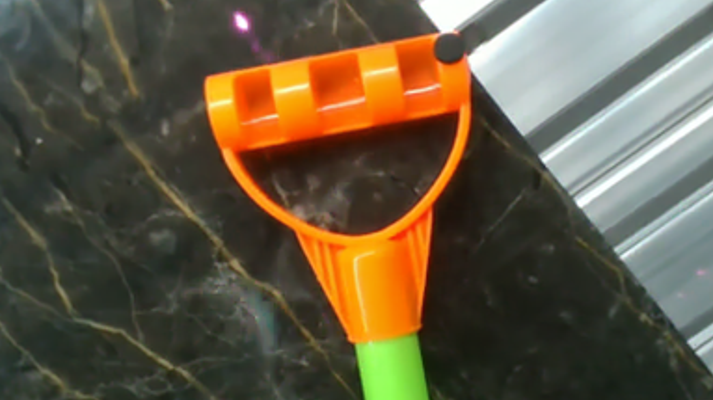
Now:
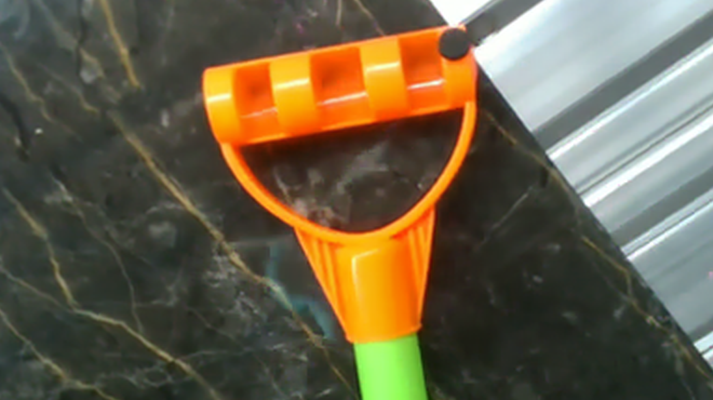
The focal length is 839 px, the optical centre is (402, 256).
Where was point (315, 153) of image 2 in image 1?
[313, 159]
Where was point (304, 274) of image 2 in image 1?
[305, 277]
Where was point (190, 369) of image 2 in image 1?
[190, 376]
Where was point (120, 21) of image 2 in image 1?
[120, 32]
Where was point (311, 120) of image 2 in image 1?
[311, 124]
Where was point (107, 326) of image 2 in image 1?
[106, 335]
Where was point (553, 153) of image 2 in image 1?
[545, 156]
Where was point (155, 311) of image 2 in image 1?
[155, 319]
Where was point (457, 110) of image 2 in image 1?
[452, 113]
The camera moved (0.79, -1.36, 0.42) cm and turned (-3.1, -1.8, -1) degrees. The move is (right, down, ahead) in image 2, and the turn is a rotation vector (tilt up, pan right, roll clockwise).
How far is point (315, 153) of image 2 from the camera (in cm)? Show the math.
Same point in image 1: (313, 159)
Lens distortion: small
With the camera's turn undone = (313, 159) rotated by (3.1, 1.8, 1) degrees = (341, 112)
Parallax in y = 112 - 153 = -41 px
Pixels from centre = 112 - 256 = -144 px
Depth = (focal length · move down - pixels from centre · move ahead) / parallax = (839 · (-1.36) - (-144) · 0.42) / (-41) = (-1141.04 - (-60.48)) / (-41) = -1080.56 / (-41) = 26.4 cm
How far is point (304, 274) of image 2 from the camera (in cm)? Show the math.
Same point in image 1: (305, 277)
Lens distortion: small
With the camera's turn undone = (305, 277) rotated by (3.1, 1.8, 1) degrees = (332, 230)
Parallax in y = 230 - 274 = -44 px
Pixels from centre = 230 - 256 = -26 px
Depth = (focal length · move down - pixels from centre · move ahead) / parallax = (839 · (-1.36) - (-26) · 0.42) / (-44) = (-1141.04 - (-10.92)) / (-44) = -1130.12 / (-44) = 25.7 cm
